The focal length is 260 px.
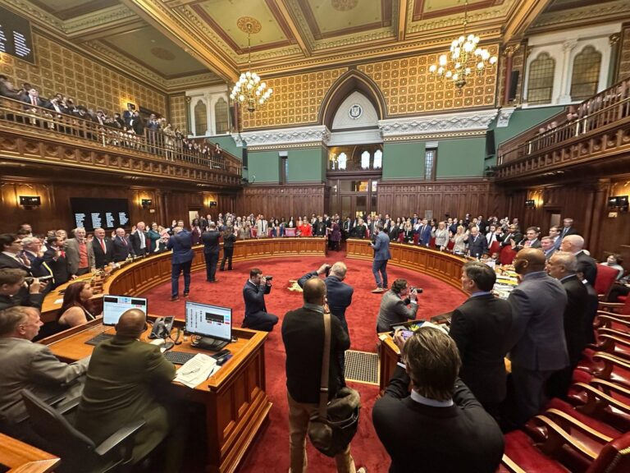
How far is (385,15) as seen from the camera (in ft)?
34.1

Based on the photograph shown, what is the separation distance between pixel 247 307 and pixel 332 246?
28.5 ft

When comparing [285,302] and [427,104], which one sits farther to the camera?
[427,104]

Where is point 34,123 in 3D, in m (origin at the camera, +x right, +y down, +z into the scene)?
(-7.63, -3.07, 7.05)

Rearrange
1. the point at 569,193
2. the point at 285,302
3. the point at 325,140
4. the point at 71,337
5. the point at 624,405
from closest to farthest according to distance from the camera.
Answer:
1. the point at 624,405
2. the point at 71,337
3. the point at 285,302
4. the point at 569,193
5. the point at 325,140

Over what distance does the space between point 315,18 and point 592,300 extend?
41.7 ft

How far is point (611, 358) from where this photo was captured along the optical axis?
7.07 ft

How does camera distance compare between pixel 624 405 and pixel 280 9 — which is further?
pixel 280 9

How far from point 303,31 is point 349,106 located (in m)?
4.24

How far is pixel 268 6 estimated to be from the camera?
966cm

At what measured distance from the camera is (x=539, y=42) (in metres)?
10.8

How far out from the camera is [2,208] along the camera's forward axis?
6.55 metres

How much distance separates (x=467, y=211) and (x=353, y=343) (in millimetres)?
10432

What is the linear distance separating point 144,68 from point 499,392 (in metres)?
19.1

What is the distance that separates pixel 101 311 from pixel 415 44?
1444 cm

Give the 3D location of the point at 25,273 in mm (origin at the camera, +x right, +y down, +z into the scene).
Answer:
(-2926, 377, 2609)

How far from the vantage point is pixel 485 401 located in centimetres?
184

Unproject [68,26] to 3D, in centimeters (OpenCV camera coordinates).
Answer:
(-1002, -852, 1052)

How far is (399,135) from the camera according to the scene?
1256 centimetres

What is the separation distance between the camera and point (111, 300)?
116 inches

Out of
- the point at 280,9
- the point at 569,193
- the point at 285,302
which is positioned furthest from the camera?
the point at 280,9

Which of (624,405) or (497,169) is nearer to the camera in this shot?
(624,405)

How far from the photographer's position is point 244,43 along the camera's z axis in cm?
1195
